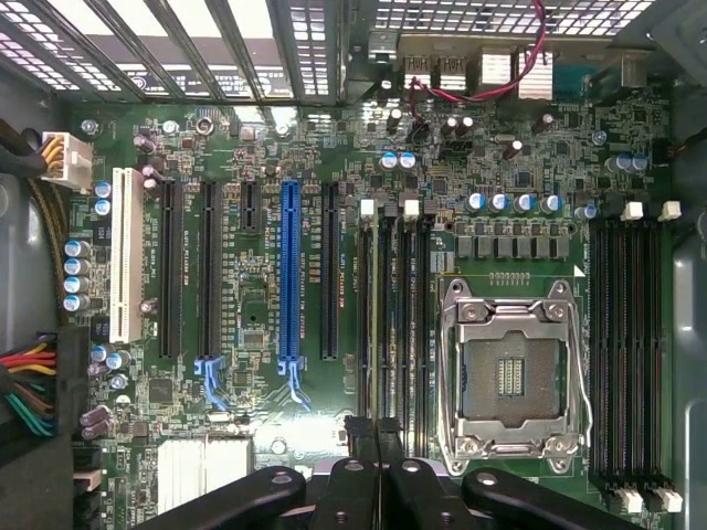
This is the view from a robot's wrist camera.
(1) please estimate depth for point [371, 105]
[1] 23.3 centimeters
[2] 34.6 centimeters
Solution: 1
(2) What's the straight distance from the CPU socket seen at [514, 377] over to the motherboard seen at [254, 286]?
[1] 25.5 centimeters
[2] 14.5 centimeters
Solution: 2
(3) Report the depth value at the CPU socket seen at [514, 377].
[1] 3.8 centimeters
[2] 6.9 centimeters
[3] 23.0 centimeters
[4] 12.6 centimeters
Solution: 3
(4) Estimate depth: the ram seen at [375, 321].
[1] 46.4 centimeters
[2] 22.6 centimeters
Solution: 2
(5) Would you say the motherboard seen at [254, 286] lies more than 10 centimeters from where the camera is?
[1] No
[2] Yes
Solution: 2
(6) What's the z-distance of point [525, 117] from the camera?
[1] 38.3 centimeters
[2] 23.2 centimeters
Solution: 2
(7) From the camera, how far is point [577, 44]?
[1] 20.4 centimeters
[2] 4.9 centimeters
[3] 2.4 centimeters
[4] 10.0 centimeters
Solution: 1
